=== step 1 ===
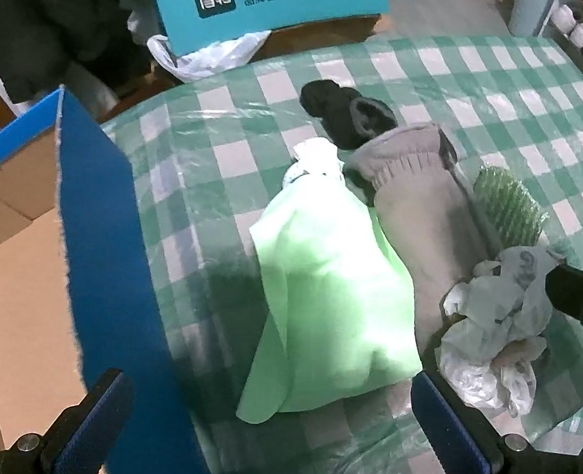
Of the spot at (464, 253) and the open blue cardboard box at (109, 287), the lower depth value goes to the open blue cardboard box at (109, 287).
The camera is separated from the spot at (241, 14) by 394 mm.
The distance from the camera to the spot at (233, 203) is 254 mm.
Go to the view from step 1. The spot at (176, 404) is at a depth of 184 mm.
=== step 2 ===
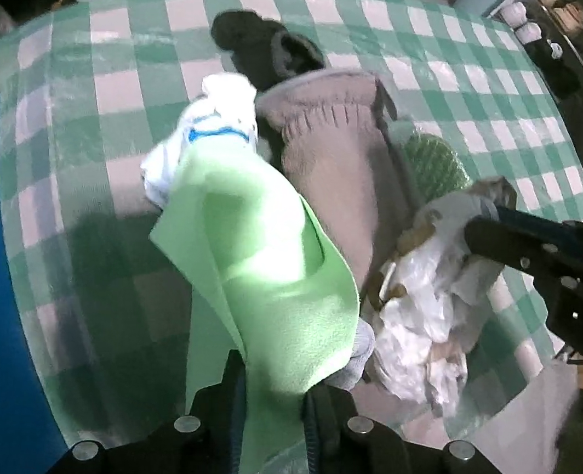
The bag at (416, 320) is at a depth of 139 mm.
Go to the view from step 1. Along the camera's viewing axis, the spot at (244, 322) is 217 mm out.
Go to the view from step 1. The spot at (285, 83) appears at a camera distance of 303 mm.
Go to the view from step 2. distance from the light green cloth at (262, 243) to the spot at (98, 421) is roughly 126 mm
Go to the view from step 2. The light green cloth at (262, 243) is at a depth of 125 mm.
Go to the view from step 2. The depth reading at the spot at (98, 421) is 131 mm.
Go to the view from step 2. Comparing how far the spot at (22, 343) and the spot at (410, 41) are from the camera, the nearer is the spot at (22, 343).
